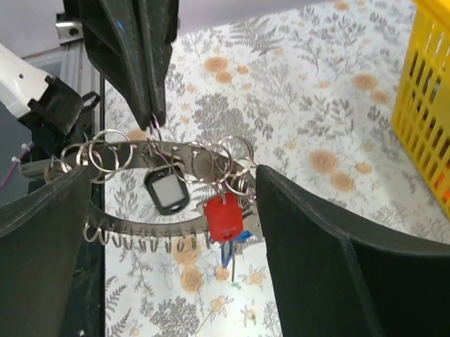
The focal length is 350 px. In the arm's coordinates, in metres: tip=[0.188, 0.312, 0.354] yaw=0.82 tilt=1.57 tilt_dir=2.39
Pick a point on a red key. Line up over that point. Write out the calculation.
Red key: at (223, 216)
Spot straight below the gripper: (226, 329)
Gap right in the picture ≈ 0.017 m
Gap up in the picture ≈ 0.008 m
Picture right, in the arm's axes = (cos(yaw), sin(yaw)) = (cos(0.82), sin(0.82)) = (0.682, 0.731)
Picture up, in the arm's axes = (-sin(yaw), cos(yaw)) = (-0.731, 0.682)
Move = gap right * picture right + gap up * picture up = 0.017 * (0.682, 0.731) + 0.008 * (-0.731, 0.682) = (0.006, 0.018) m
Target = tip + move = (0.188, 0.312) + (0.006, 0.018) = (0.194, 0.330) m
Distance to move = sqrt(0.006^2 + 0.018^2) = 0.019 m
Already lined up (within 0.02 m)? 0.019 < 0.02, so yes
